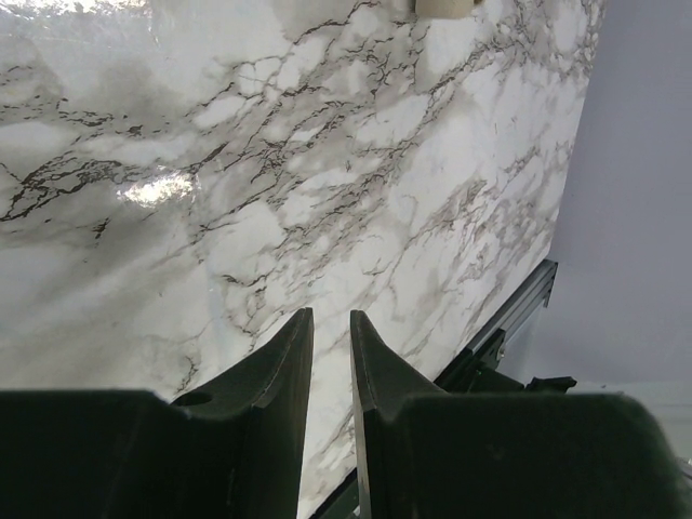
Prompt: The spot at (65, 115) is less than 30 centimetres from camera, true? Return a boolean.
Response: True

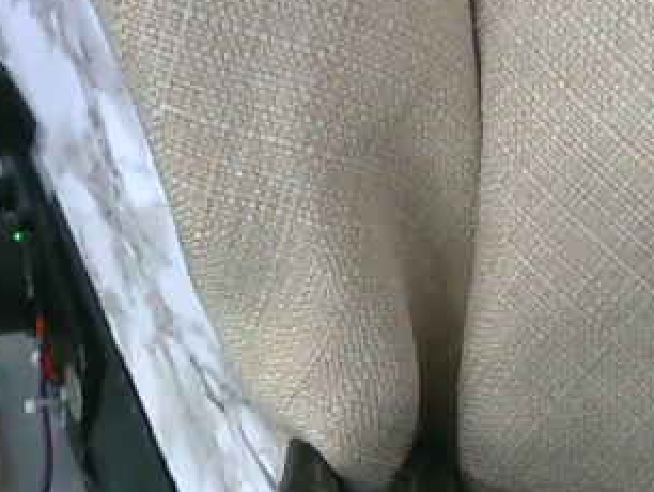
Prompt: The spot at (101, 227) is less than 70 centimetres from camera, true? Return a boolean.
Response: True

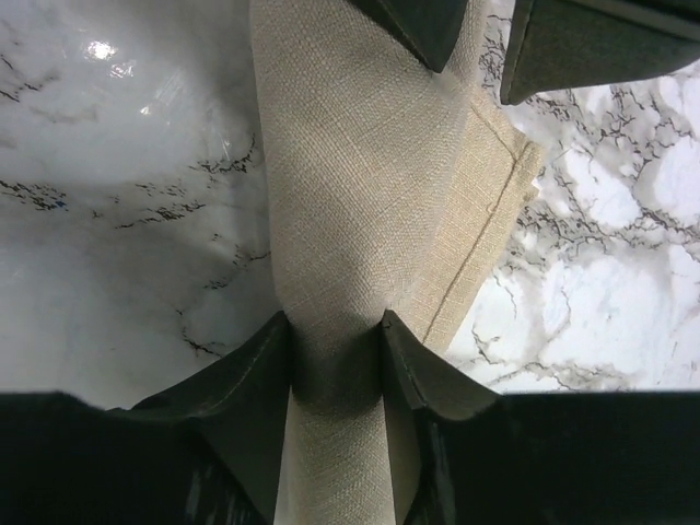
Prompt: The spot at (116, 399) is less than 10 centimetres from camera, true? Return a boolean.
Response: False

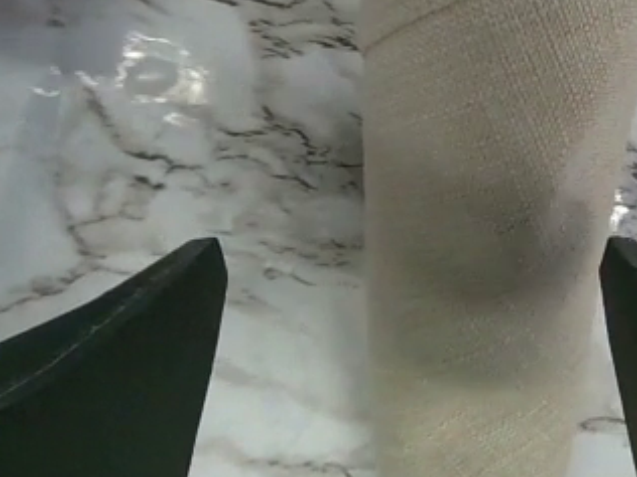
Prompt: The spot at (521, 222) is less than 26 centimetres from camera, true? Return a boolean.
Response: True

